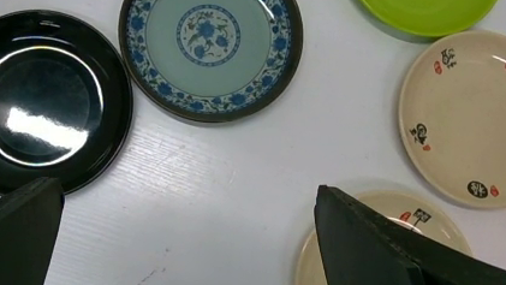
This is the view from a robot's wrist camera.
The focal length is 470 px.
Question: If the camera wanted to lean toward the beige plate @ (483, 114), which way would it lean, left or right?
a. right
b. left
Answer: a

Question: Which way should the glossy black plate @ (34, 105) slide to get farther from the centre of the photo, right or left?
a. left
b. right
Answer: a

